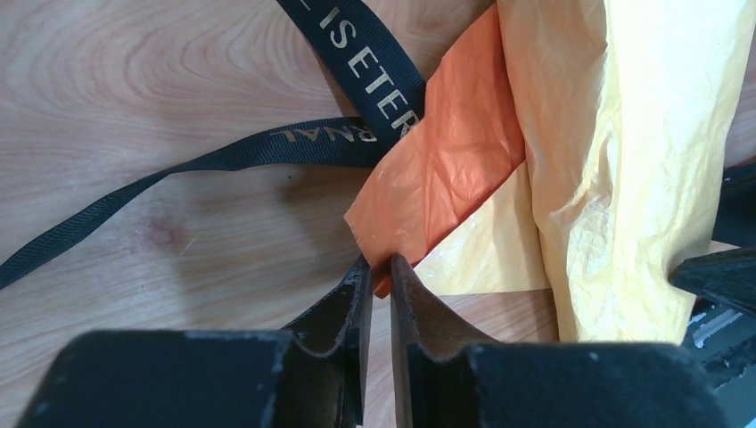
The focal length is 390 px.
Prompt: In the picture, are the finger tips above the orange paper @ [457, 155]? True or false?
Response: False.

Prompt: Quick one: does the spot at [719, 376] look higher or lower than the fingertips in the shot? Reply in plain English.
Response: The spot at [719, 376] is lower in the shot.

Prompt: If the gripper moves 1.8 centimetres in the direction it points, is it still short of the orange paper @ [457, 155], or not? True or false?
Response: True

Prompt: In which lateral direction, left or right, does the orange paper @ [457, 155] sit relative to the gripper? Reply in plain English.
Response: From the hand's current position, the orange paper @ [457, 155] is to the right.

